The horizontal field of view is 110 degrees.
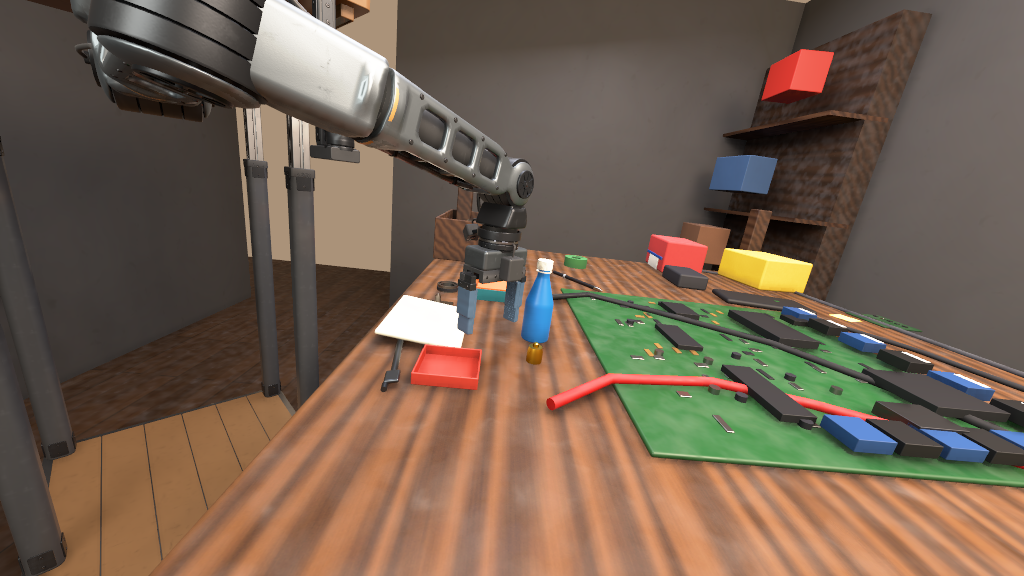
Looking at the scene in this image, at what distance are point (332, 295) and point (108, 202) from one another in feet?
4.56

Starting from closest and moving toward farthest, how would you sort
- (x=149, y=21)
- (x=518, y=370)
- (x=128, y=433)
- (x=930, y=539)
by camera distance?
(x=149, y=21)
(x=930, y=539)
(x=518, y=370)
(x=128, y=433)

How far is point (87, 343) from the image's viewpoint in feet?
5.23

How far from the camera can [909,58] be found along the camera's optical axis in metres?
1.47

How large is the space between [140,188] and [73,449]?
4.318 feet

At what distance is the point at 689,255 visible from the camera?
4.751 feet

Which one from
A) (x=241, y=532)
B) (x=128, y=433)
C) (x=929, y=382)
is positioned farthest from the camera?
(x=128, y=433)

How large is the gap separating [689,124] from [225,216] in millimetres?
2983

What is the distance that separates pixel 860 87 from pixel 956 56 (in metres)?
0.27

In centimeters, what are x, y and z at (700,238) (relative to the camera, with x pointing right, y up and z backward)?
(113.3, 29.8, -217.7)

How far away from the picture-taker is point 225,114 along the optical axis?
2.23 metres

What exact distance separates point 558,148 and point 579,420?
208.7 centimetres

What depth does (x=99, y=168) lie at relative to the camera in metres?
1.57

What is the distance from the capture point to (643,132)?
224.2cm

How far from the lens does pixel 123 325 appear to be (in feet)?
5.72

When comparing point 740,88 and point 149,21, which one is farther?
point 740,88

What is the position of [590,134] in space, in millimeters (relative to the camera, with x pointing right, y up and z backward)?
(485, 948, -2238)

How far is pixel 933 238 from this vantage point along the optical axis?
134.6 cm

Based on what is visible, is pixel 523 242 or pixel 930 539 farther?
pixel 523 242

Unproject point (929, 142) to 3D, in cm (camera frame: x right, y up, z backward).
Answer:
(160.3, 55.9, -139.1)

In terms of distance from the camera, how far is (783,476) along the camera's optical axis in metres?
0.40

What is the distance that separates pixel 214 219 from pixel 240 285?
1.654 ft
